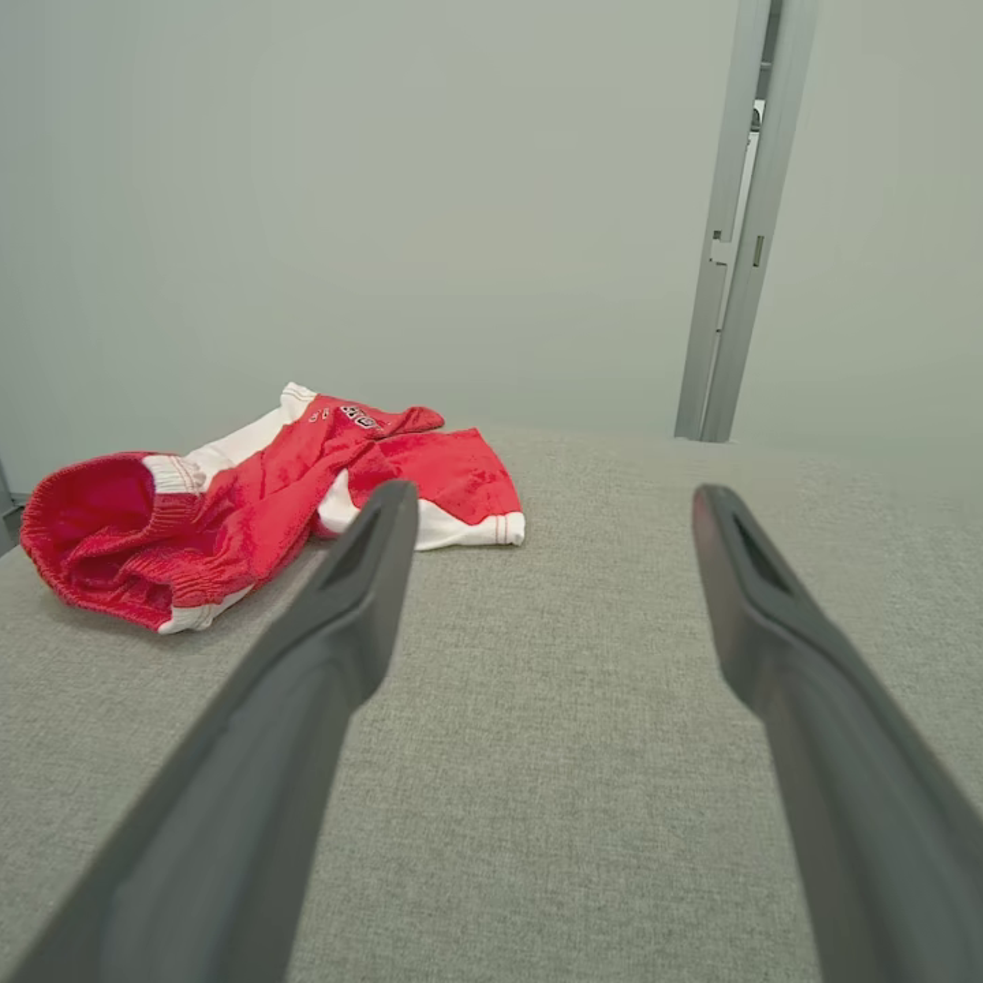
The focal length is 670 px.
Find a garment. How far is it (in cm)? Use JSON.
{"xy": [160, 530], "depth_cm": 32.0}
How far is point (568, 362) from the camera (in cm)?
86.0
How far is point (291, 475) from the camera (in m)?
0.421
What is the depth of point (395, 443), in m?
0.479
